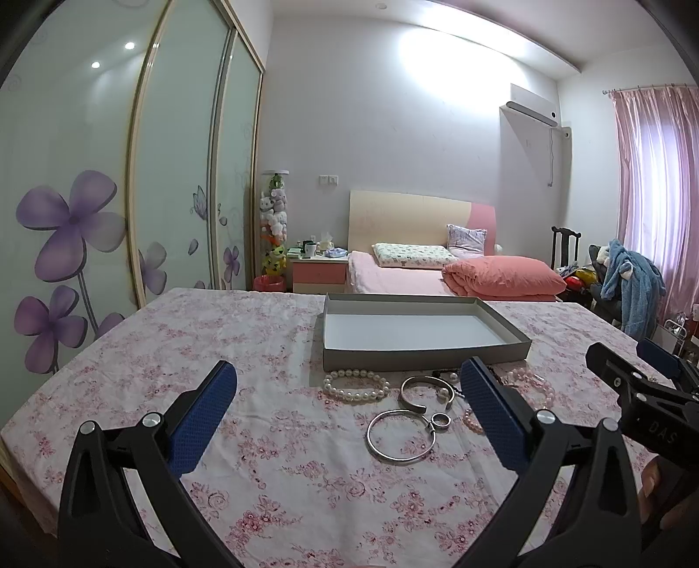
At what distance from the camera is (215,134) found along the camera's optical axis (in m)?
1.318

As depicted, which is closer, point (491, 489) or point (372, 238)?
point (491, 489)

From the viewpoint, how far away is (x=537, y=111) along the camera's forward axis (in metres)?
1.964

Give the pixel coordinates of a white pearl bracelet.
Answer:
[356, 385]

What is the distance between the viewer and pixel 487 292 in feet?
4.295

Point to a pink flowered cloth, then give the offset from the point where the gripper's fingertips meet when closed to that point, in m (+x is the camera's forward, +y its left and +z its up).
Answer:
(271,441), offset (0.086, 0.073, -0.115)

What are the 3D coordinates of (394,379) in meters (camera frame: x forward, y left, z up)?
(0.327, -0.059, -0.122)

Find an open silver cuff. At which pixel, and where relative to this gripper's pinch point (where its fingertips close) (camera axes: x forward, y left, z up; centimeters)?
(422, 391), offset (17.3, -9.1, -9.7)

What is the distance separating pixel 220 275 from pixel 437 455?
1.749m

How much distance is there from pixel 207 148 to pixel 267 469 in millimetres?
1663

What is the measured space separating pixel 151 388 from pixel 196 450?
0.274 m

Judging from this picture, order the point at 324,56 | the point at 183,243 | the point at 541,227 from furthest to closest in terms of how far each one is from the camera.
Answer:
the point at 541,227, the point at 324,56, the point at 183,243

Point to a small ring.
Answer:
(440, 422)

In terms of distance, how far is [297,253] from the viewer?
2155mm

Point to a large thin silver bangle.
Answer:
[400, 437]

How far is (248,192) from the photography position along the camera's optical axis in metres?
2.151

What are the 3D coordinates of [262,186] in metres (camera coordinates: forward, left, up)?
(2.118, 0.732, 0.834)

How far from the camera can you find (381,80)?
6.609ft

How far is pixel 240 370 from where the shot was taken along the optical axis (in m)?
0.318

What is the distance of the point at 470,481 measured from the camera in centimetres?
17.2

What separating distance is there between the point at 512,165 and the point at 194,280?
10.075ft

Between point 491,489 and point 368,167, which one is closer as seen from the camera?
point 491,489
